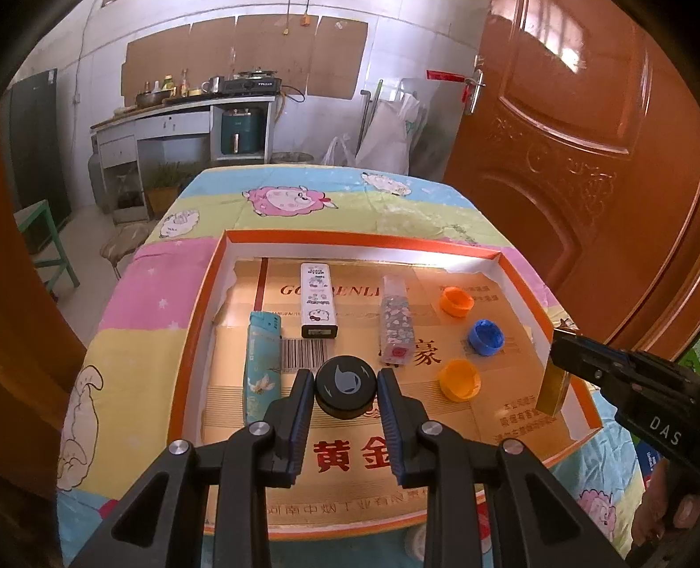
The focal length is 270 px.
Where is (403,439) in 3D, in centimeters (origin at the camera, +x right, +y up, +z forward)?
(1.7, -4.8, 7.3)

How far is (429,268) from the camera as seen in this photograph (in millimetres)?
281

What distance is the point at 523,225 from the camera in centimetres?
62.8

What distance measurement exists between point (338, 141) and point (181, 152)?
1142 mm

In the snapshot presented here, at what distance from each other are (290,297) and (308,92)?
74.78 inches

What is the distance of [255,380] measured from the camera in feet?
0.471

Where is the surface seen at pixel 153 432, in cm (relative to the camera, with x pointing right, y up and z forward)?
(-12.1, -8.7, 11.4)

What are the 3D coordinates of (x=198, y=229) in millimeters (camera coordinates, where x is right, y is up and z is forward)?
(-178, 68, 282)

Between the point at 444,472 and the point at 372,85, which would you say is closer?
the point at 444,472

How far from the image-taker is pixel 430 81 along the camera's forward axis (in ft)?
5.022

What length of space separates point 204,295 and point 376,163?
4.396 feet

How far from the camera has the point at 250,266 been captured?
0.792 feet

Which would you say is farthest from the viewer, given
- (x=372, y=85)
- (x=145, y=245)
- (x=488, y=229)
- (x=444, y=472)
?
(x=372, y=85)

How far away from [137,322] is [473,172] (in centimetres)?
97.3

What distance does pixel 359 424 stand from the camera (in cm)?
14.8

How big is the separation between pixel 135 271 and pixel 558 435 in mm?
421

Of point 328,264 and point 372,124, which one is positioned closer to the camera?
point 328,264

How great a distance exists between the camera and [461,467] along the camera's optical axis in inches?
2.24

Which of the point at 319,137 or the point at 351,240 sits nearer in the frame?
the point at 351,240

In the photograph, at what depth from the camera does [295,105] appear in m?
1.546

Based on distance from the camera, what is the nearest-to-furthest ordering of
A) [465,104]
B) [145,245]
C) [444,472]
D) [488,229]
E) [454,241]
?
[444,472]
[145,245]
[454,241]
[488,229]
[465,104]

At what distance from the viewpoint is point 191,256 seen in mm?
241

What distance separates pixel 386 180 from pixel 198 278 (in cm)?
39.6
